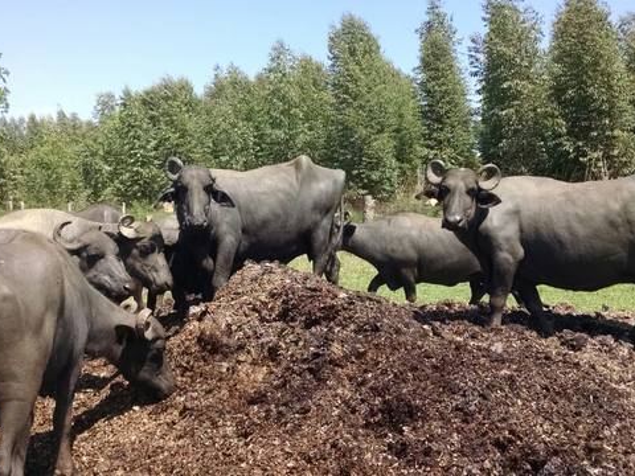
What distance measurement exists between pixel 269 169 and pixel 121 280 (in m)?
3.91

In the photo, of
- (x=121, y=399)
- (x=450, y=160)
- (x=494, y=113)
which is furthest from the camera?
(x=450, y=160)

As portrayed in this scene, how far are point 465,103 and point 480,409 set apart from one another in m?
40.9

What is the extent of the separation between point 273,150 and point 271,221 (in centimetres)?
3262

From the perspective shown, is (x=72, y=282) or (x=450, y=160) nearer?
(x=72, y=282)

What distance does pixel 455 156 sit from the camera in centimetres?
4358

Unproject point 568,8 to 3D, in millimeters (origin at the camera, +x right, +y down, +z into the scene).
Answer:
(10233, -9372, 31009)

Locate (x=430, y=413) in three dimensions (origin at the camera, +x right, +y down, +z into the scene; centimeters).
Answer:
(89, 137, 599)

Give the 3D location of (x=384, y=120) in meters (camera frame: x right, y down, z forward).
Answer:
(3.61, -6.32, 41.31)

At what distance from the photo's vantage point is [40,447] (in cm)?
662

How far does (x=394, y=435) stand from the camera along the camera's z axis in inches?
231

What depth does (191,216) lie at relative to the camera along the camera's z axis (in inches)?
376

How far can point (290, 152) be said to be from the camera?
43.2 metres

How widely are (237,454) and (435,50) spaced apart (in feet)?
137

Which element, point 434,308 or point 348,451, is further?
point 434,308

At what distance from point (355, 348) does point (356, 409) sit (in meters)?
0.89

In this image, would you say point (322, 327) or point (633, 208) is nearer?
point (322, 327)

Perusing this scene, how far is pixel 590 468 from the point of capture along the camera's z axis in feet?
17.6

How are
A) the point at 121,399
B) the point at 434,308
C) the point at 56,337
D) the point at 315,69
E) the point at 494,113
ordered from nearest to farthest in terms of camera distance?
1. the point at 56,337
2. the point at 121,399
3. the point at 434,308
4. the point at 494,113
5. the point at 315,69

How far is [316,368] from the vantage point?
6.77 meters

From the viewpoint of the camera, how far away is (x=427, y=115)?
44.7m

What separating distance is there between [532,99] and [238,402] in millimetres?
29468

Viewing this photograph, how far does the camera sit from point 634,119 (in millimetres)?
30689
